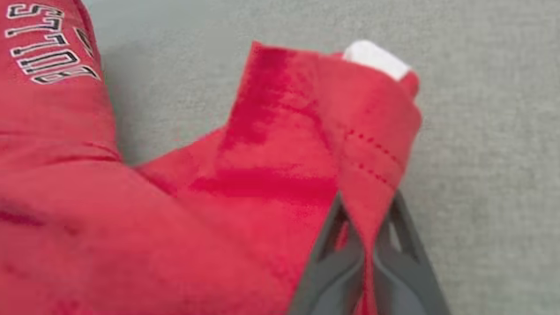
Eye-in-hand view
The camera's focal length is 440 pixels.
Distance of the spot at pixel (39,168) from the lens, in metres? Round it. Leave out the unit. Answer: 0.16
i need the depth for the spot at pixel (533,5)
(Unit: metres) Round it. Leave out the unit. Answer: 0.17
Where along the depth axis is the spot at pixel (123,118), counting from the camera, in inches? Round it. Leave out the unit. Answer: 10
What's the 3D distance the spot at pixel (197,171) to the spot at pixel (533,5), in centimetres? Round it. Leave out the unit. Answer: 16
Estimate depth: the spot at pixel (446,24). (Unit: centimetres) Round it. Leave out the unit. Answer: 19
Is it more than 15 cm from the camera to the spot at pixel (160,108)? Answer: Yes.
